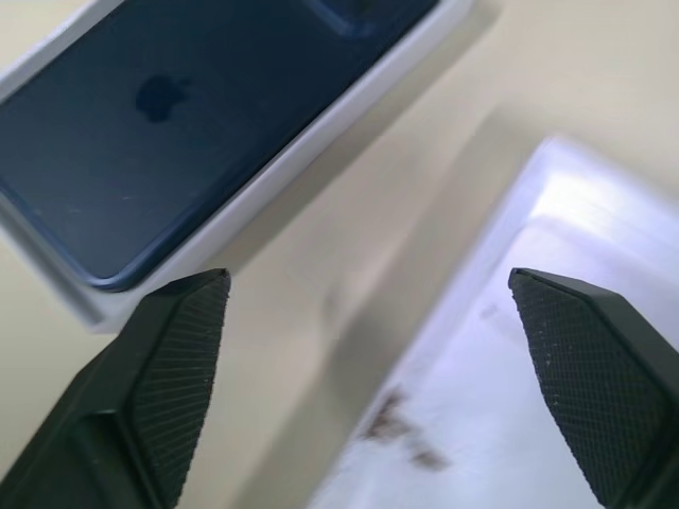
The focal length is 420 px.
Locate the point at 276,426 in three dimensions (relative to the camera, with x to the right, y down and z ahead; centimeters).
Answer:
(-1.9, 5.7, 13.8)

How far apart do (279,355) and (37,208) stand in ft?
0.303

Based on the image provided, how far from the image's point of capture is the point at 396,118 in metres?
0.162

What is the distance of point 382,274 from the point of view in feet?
0.493

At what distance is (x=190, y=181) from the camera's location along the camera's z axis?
5.25 inches

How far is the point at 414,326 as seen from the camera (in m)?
0.145

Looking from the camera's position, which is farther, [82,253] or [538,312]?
[82,253]

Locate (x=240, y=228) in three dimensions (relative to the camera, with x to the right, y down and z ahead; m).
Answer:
(-0.034, -0.009, 0.152)

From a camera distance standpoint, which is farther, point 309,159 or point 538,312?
point 309,159

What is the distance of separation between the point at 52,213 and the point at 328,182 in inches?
3.65

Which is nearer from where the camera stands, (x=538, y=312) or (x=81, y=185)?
(x=538, y=312)

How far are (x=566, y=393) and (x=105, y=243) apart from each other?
13.0cm

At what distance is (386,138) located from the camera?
16.0 cm

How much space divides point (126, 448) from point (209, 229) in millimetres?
87

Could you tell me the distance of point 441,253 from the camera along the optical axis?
0.150 metres

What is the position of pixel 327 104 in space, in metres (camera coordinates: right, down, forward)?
(-0.002, -0.051, 0.141)

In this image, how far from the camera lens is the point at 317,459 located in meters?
0.135

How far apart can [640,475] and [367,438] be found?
0.286 ft

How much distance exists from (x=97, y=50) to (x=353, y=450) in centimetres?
16.4

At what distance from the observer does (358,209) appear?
0.510 ft

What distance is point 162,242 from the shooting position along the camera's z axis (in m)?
0.130
